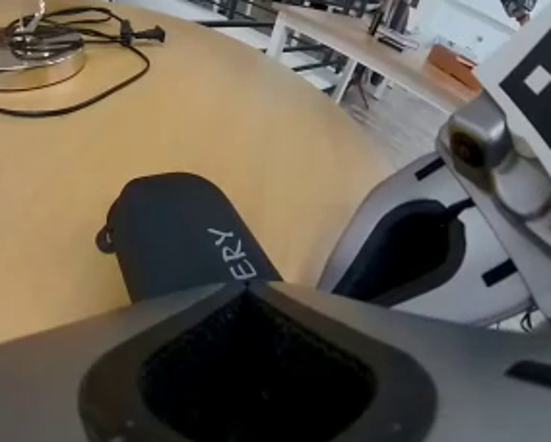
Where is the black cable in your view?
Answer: It is lying on the round table, next to the shiny metal base.
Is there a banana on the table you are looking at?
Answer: No, there is no banana on the table.
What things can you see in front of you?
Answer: I can see a dark case-like object with light lettering, a round wooden-coloured table, a shiny round metal base, a black cable, parts of a gripper and another table in the background.
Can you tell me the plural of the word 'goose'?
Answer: Geese
What is the direct line distance between pixel x=420, y=307 and the point at x=183, y=241?
Answer: 4.2 in
